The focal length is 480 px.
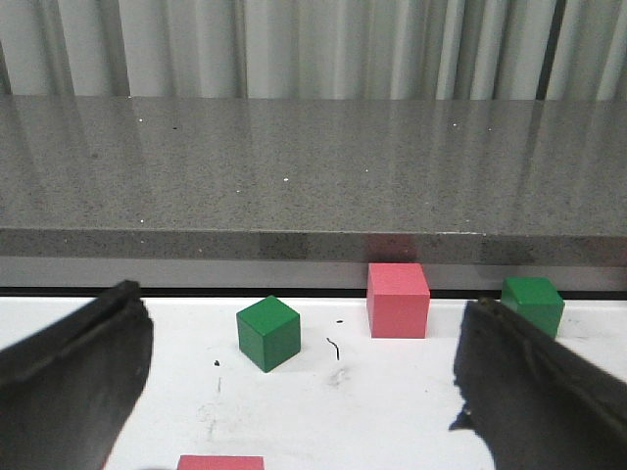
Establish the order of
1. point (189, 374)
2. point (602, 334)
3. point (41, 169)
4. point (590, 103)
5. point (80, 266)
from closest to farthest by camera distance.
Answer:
point (189, 374), point (602, 334), point (80, 266), point (41, 169), point (590, 103)

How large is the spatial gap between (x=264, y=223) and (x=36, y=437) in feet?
1.647

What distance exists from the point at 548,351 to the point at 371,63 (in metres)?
1.119

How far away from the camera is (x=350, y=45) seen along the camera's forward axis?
108.2 centimetres

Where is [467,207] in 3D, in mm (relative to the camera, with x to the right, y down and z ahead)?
(194, -8, 609)

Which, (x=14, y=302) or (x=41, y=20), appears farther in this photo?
(x=41, y=20)

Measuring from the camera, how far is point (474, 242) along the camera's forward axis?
1.819 feet

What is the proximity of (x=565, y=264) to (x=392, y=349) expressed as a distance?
0.233 m

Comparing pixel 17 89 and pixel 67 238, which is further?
pixel 17 89

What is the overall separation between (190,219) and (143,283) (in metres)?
0.105

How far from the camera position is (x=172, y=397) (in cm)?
46.0

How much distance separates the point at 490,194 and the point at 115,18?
0.917m

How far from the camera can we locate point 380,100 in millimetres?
1109

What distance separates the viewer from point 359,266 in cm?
57.9

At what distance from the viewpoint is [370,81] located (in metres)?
1.149

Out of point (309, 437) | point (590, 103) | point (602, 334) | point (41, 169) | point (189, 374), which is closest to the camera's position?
point (309, 437)

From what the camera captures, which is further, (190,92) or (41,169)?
(190,92)

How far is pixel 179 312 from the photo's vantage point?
0.571m

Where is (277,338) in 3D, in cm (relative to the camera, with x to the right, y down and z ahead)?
(-3.6, 12.5, 48.0)

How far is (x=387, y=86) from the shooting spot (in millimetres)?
1137

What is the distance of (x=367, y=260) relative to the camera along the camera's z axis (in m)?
0.572

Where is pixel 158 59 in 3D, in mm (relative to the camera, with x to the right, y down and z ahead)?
(-356, -351, 1102)

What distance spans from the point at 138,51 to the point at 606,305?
1020 millimetres
